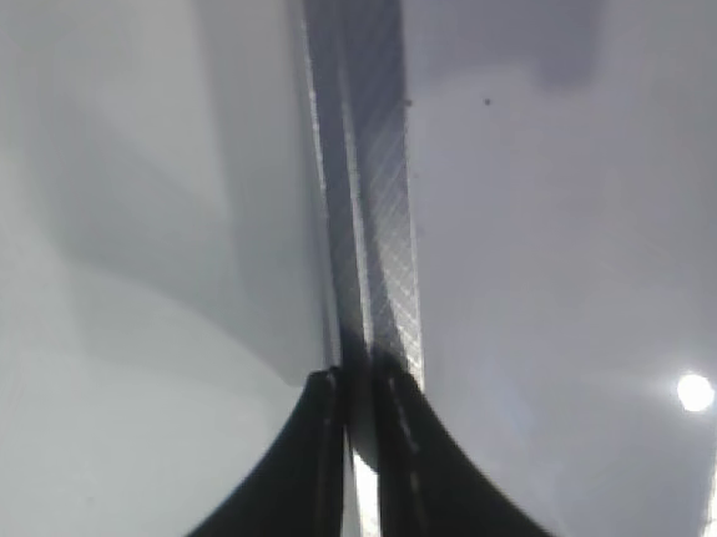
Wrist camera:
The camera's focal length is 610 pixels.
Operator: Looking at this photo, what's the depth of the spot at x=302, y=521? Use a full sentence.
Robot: The spot at x=302, y=521 has a depth from the camera of 7.1cm.
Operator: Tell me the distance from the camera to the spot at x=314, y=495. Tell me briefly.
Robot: The camera is separated from the spot at x=314, y=495 by 7.7cm.
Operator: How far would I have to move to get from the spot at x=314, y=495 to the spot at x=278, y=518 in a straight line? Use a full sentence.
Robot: The spot at x=314, y=495 and the spot at x=278, y=518 sit about 0.6cm from each other.
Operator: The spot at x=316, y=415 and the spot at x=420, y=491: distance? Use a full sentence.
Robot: In the real scene, the spot at x=316, y=415 and the spot at x=420, y=491 are separated by 2.4cm, point to point.
